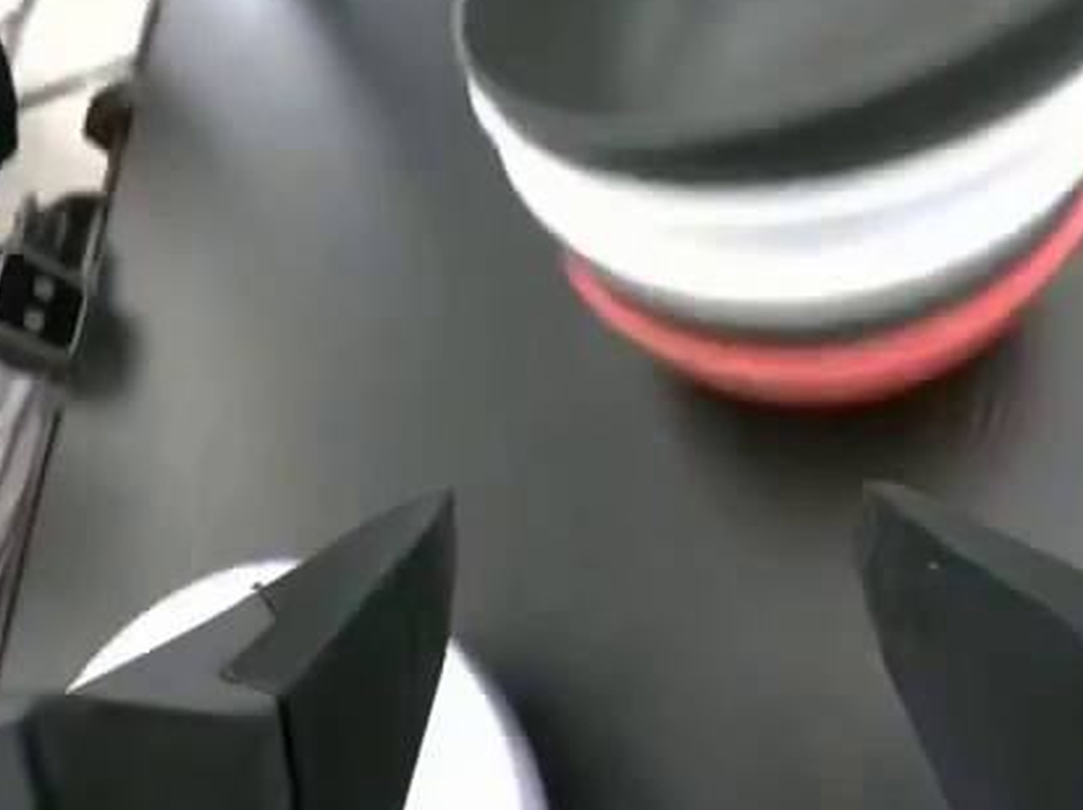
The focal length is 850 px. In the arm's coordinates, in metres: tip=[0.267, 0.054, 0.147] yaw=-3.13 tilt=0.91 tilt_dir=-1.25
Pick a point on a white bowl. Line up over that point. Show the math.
White bowl: pixel (798, 252)
Where the gripper would land: (810, 679)
Error right in the picture ≈ 0.021 m
Error up in the picture ≈ 0.062 m
Picture right, in the arm's axes = (cos(yaw), sin(yaw)) = (cos(-3.13), sin(-3.13)) = (-1.000, -0.012)
Picture up, in the arm's axes = (-sin(yaw), cos(yaw)) = (0.012, -1.000)
Move = error right * picture right + error up * picture up = 0.021 * (-1.000, -0.012) + 0.062 * (0.012, -1.000) = (-0.020, -0.062) m
New position = tip + move = (0.267, 0.054) + (-0.020, -0.062) = (0.247, -0.008) m
Distance to move = sqrt((-0.020)^2 + (-0.062)^2) = 0.065 m
Lined up before moving (within 0.02 m)? 0.065 >= 0.02, so no
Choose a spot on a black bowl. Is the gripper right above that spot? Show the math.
Black bowl: pixel (711, 38)
Where the gripper would land: (810, 679)
Error right in the picture ≈ 0.004 m
Error up in the picture ≈ 0.163 m
Picture right, in the arm's axes = (cos(yaw), sin(yaw)) = (cos(-3.13), sin(-3.13)) = (-1.000, -0.012)
Picture up, in the arm's axes = (-sin(yaw), cos(yaw)) = (0.012, -1.000)
Move = error right * picture right + error up * picture up = 0.004 * (-1.000, -0.012) + 0.163 * (0.012, -1.000) = (-0.002, -0.163) m
New position = tip + move = (0.267, 0.054) + (-0.002, -0.163) = (0.265, -0.109) m
Distance to move = sqrt((-0.002)^2 + (-0.163)^2) = 0.163 m
Lined up (within 0.02 m)? 0.163 >= 0.02, so no
